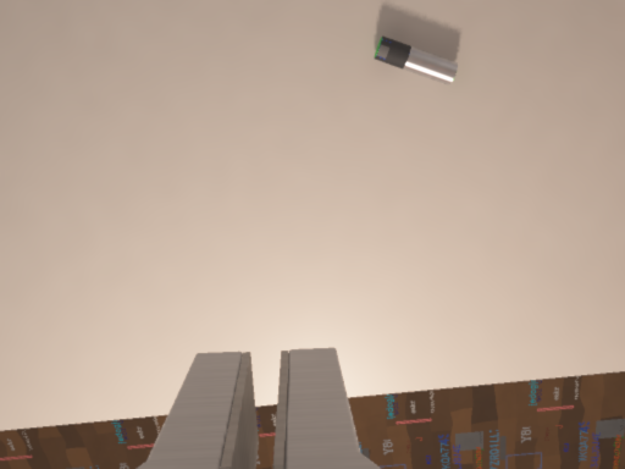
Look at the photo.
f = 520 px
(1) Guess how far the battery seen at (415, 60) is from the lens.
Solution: 31.3 centimetres
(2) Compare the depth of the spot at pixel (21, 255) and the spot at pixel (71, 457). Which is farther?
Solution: The spot at pixel (71, 457)
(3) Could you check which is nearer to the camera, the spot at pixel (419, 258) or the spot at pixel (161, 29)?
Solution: The spot at pixel (161, 29)
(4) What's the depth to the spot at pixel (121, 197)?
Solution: 36.2 centimetres
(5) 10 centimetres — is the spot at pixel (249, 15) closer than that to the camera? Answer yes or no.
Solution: No
